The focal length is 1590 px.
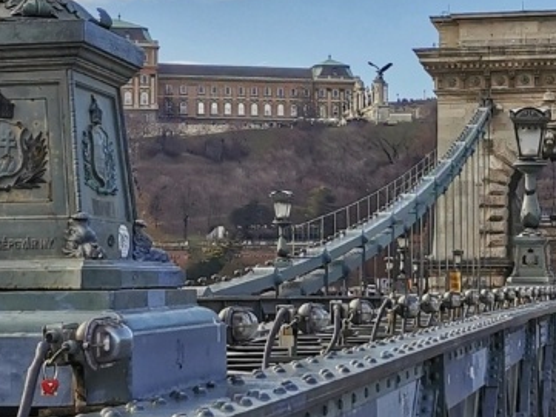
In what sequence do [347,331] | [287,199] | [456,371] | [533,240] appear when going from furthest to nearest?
[287,199] > [533,240] > [347,331] > [456,371]

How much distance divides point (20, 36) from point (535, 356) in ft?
27.6

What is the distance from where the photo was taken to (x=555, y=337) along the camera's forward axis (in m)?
15.8

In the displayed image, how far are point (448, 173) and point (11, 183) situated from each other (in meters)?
31.8

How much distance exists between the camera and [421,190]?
35.0 m

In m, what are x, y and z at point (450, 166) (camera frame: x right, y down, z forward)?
(4.00, -0.97, 37.03)

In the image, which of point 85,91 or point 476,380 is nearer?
point 85,91

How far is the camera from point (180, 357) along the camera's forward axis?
18.6 ft

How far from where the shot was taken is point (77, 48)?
18.3ft

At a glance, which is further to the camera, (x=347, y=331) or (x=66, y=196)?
(x=347, y=331)

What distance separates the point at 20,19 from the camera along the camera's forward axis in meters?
5.70

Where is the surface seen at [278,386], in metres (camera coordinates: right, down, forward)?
(0.00, 0.54, 4.81)

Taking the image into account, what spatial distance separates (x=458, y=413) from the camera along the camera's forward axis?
8.46 metres

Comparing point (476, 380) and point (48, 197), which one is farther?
point (476, 380)

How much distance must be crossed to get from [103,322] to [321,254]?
23439mm

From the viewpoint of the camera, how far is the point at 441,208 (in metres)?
41.9

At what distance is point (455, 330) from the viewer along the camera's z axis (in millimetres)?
8462

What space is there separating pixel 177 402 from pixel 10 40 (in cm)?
168

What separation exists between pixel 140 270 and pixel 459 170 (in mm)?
32368

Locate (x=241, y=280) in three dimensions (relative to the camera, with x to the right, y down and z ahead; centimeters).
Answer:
(-58, 113, 2475)

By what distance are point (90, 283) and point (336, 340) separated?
201cm

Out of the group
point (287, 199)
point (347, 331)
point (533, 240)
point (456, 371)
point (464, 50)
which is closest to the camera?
point (456, 371)

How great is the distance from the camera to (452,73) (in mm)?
41881
